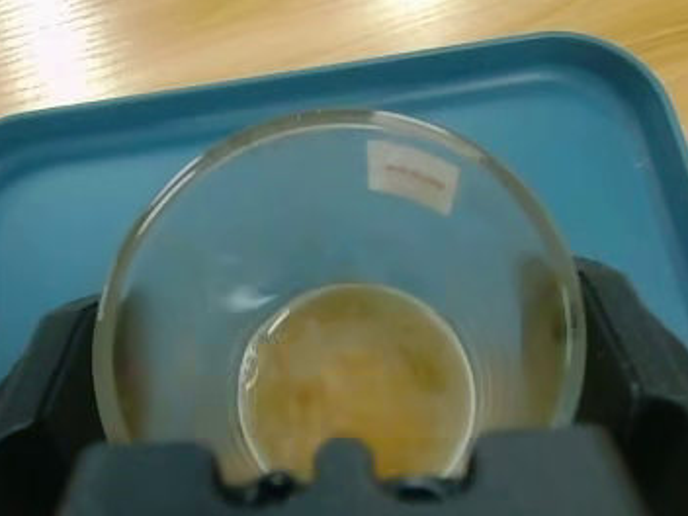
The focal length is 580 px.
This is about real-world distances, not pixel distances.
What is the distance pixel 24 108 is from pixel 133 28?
1.93 inches

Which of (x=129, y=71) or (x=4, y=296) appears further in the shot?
(x=129, y=71)

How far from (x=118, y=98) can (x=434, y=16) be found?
4.49 inches

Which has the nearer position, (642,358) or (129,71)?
(642,358)

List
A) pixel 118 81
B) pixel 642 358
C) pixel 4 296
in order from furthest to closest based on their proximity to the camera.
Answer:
pixel 118 81
pixel 4 296
pixel 642 358

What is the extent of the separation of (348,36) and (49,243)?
12.6cm

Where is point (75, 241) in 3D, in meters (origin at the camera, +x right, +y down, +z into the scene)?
(-0.088, -0.005, 0.189)

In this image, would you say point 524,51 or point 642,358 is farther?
point 524,51

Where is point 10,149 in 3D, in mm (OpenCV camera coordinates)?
(-112, -36, 197)

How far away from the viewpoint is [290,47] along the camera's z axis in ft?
0.707

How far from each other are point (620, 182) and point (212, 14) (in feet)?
0.506

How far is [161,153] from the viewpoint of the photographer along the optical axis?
0.199 meters

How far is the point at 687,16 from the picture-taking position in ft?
0.706

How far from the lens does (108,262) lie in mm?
186

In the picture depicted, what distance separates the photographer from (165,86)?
8.33 inches

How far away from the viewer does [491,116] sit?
20.0 centimetres

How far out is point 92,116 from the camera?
19.5 cm

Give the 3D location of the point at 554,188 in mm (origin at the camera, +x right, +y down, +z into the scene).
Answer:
(67, -22, 190)

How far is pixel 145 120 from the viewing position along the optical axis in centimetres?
19.8

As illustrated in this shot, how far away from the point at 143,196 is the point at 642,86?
165mm

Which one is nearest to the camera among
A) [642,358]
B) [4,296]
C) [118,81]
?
[642,358]

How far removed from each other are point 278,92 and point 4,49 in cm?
10.8

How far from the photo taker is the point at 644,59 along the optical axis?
0.209 metres
